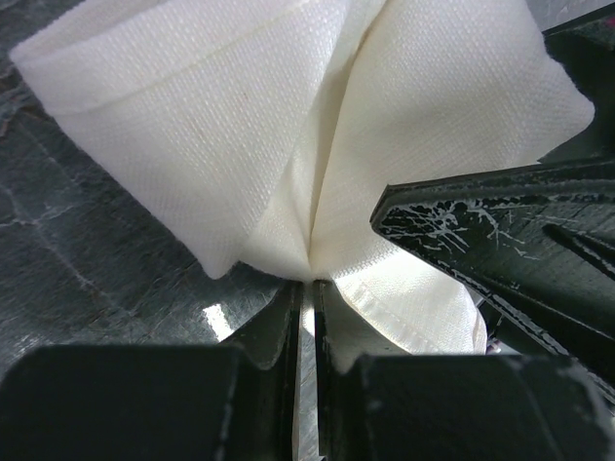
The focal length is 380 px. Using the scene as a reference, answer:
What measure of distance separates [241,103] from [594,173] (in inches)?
2.72

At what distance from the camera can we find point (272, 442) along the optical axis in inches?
2.29

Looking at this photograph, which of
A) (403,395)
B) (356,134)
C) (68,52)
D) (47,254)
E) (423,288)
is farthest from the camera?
(423,288)

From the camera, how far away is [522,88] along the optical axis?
0.097 metres

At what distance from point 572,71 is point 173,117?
116 mm

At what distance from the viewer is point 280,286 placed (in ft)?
0.490

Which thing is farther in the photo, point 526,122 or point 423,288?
point 423,288

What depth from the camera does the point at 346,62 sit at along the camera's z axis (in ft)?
0.366

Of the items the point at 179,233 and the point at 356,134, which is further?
the point at 356,134

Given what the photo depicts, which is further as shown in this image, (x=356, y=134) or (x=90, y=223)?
(x=356, y=134)

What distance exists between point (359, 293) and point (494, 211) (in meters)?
0.092

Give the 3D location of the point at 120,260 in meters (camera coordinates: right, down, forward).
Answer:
(-0.049, 0.008, 0.100)

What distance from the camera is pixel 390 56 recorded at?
103mm

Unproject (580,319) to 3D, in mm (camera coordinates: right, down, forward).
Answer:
(63, 20, 86)

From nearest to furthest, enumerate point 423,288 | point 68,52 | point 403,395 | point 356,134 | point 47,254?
point 403,395, point 68,52, point 47,254, point 356,134, point 423,288

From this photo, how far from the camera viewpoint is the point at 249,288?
0.455 ft

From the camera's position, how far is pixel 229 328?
141 millimetres

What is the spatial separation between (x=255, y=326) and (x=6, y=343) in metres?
0.058

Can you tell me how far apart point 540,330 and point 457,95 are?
0.205 feet

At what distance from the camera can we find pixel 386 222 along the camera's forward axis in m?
0.090

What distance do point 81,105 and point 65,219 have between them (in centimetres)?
3.0

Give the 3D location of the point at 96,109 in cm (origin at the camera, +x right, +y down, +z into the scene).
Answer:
(-3.9, -2.2, 7.0)

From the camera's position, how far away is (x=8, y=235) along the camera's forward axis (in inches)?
3.18
